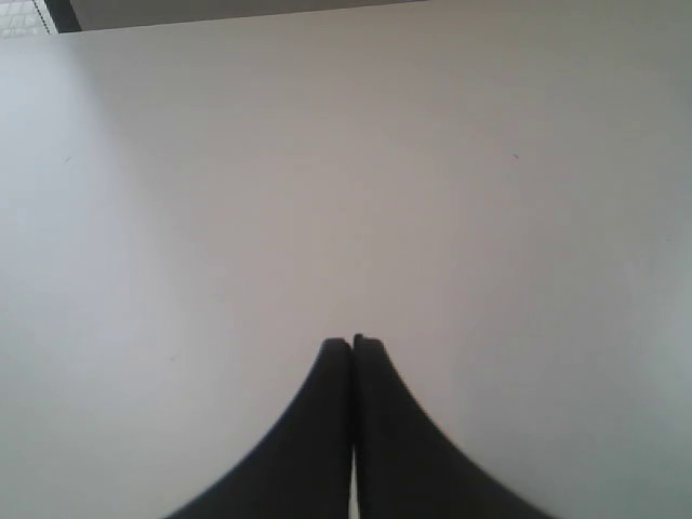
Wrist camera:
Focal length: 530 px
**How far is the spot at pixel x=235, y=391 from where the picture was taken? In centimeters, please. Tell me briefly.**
The spot at pixel x=235, y=391 lies at roughly 26.5cm from the camera.

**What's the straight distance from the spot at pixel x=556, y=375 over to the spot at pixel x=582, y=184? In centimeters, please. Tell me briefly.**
Going straight from the spot at pixel x=556, y=375 to the spot at pixel x=582, y=184 covers 16.4cm.

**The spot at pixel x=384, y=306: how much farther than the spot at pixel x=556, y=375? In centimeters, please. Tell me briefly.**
Relative to the spot at pixel x=556, y=375, the spot at pixel x=384, y=306 is further back by 4.1cm.

